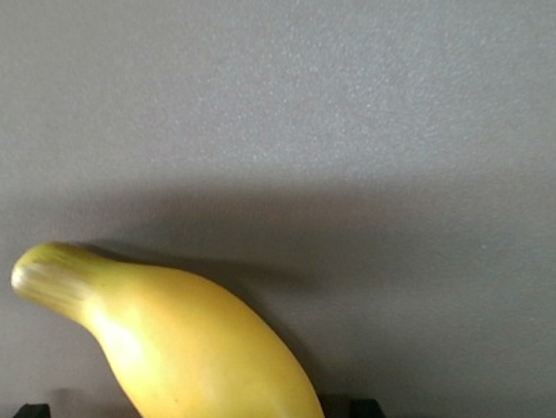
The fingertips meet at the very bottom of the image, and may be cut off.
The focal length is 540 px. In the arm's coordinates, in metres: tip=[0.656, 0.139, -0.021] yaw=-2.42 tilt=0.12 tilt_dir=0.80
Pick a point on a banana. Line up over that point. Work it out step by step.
Banana: at (227, 402)
Spot straight below the gripper: (202, 416)
Error right in the picture ≈ 0.013 m
Error up in the picture ≈ 0.023 m
Picture right, in the arm's axes = (cos(yaw), sin(yaw)) = (cos(-2.42), sin(-2.42)) = (-0.751, -0.661)
Picture up, in the arm's axes = (-sin(yaw), cos(yaw)) = (0.661, -0.751)
Move = error right × picture right + error up × picture up = 0.013 × (-0.751, -0.661) + 0.023 × (0.661, -0.751) = (0.005, -0.026) m
Target = tip + move = (0.656, 0.139) + (0.005, -0.026) = (0.661, 0.113) m
Distance to move = √(0.005² + (-0.026)²) = 0.026 m
Lined up before moving (within 0.02 m)? 0.026 ≥ 0.02, so no
